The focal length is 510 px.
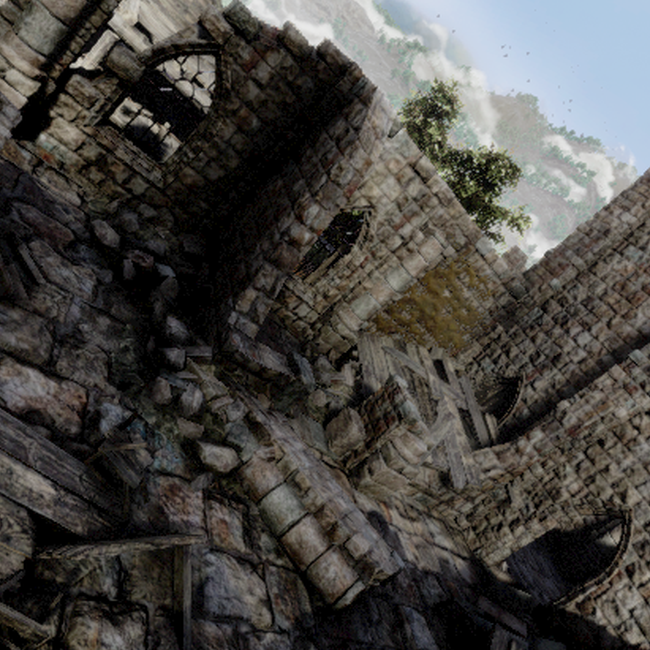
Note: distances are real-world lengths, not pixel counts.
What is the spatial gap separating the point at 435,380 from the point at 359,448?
534 cm

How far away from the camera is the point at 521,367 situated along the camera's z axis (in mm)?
16416

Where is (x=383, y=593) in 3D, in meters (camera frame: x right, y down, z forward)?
(1.09, 4.98, 9.41)

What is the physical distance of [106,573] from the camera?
555cm

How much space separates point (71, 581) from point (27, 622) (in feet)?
3.78

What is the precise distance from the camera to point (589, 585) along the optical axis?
12.2 meters

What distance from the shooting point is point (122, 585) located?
220 inches

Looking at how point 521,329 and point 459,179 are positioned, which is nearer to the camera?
point 521,329

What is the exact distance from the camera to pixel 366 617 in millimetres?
8531

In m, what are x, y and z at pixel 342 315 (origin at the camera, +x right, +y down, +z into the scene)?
(0.53, -0.29, 15.09)

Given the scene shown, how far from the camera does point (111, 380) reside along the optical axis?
7.67 meters

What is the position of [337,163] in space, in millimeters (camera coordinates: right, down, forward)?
(254, -3160, 9861)

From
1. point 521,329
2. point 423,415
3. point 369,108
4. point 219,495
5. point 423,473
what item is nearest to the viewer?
point 219,495

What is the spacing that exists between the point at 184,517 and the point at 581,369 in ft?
41.3

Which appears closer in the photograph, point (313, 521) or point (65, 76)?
point (313, 521)

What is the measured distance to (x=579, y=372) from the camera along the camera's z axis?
14988 mm

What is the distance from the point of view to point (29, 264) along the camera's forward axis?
7.72m

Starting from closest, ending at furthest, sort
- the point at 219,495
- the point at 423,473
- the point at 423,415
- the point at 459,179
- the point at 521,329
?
the point at 219,495
the point at 423,473
the point at 423,415
the point at 521,329
the point at 459,179

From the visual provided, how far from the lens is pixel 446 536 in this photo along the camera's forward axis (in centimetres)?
1366

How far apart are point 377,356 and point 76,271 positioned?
9.17m

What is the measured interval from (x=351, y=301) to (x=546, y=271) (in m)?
7.21

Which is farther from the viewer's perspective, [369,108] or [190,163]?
[190,163]

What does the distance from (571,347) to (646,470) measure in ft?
13.9
